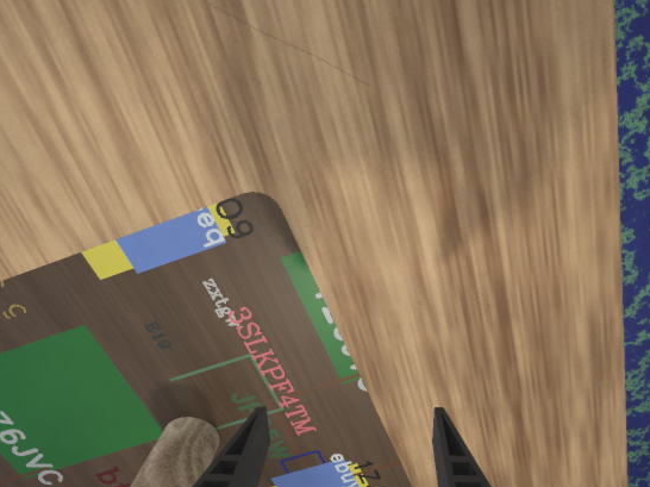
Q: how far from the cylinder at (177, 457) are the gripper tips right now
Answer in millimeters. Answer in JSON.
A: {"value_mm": 122}
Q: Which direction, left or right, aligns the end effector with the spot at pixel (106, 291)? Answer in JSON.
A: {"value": "left"}
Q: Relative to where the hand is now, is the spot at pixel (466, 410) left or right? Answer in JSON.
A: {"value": "right"}
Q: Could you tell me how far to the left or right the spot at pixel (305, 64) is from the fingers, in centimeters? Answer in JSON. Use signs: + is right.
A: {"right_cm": -2.1}
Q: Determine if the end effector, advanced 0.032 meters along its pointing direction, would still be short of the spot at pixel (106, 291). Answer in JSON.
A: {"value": true}
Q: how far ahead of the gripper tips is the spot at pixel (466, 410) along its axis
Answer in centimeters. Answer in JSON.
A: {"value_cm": 6.7}
